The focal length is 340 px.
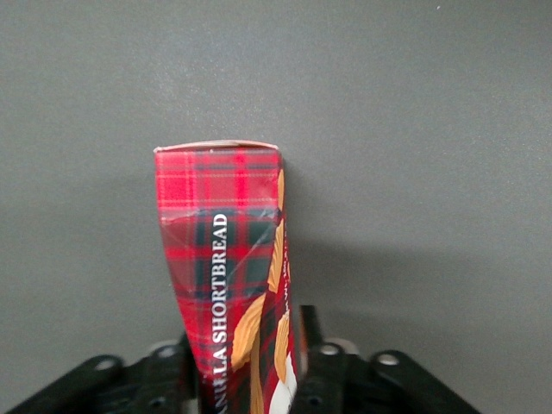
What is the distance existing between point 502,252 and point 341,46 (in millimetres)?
164

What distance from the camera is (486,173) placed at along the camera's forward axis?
0.21 metres

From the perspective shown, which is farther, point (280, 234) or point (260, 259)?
point (280, 234)

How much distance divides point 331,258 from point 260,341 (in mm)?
95

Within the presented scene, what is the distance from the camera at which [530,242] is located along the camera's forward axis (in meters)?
0.21

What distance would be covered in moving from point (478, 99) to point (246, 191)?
6.97 inches

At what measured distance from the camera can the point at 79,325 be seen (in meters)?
0.21

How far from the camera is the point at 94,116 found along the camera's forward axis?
199mm

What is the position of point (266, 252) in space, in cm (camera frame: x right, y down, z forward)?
(-0.4, 1.3, 10.9)

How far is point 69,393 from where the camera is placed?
0.09 metres

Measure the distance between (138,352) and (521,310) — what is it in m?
0.25

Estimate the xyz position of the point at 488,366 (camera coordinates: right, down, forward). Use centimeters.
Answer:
(13.9, 10.3, 21.9)

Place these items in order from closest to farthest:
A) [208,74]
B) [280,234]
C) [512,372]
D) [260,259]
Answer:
[260,259], [280,234], [208,74], [512,372]

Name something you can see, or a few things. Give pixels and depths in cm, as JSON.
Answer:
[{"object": "red cookie box", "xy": [228, 258], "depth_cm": 10.5}]

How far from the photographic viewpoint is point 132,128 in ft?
0.66

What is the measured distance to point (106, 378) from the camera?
10.3 centimetres

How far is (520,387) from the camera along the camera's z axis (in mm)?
221

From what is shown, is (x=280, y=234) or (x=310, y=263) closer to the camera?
(x=280, y=234)
